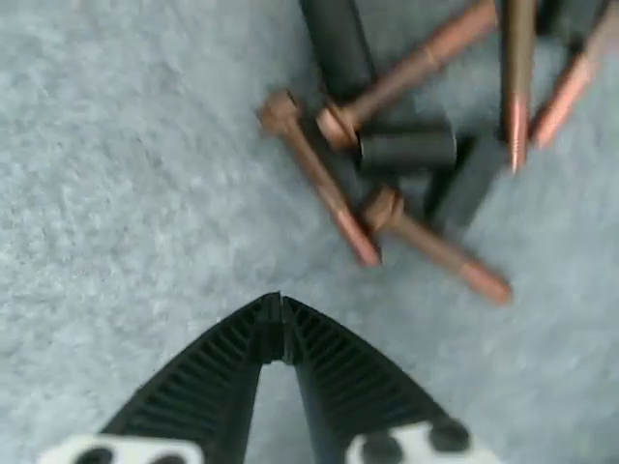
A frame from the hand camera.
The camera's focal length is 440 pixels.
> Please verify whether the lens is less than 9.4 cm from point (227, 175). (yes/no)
No
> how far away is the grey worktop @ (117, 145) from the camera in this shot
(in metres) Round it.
About 0.17 m
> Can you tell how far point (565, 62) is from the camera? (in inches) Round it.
About 7 in
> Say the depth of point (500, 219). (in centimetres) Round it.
About 18 cm
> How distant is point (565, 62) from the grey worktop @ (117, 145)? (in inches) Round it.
About 7 in
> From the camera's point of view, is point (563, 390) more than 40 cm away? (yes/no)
No
